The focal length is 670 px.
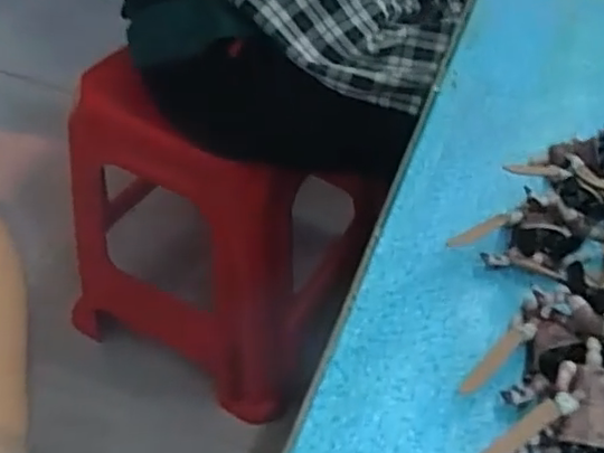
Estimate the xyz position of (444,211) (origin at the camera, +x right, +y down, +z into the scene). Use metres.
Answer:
(0.093, -0.010, 0.435)

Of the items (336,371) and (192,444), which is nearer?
(336,371)

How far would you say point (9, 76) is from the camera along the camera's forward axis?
161.6cm

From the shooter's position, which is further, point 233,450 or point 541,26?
point 233,450

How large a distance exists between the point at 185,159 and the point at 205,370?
1.426 ft

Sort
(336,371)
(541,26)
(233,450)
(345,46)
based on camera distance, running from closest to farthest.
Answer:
(336,371), (541,26), (345,46), (233,450)

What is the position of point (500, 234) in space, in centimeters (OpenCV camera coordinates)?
(12.2, 0.5, 40.7)

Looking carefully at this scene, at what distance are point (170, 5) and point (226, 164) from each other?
0.223 m

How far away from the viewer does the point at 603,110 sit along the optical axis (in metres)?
0.500

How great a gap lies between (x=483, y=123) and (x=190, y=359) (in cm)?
79.7

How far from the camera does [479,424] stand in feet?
1.131

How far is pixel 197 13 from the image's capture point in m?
0.666

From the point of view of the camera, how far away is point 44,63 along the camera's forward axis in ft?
5.347

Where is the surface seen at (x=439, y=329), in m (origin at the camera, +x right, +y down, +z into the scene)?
(0.077, 0.055, 0.377)

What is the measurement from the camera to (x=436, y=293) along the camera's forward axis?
1.289ft

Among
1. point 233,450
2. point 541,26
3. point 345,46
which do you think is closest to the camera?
point 541,26

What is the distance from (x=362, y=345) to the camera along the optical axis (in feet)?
1.235

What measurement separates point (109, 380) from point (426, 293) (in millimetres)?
905

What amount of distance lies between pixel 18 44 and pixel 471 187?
4.806ft

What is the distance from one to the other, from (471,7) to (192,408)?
79.2cm

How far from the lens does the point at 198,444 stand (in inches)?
44.29

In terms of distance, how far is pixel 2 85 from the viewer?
63.73 inches

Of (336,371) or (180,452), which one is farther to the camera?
(180,452)
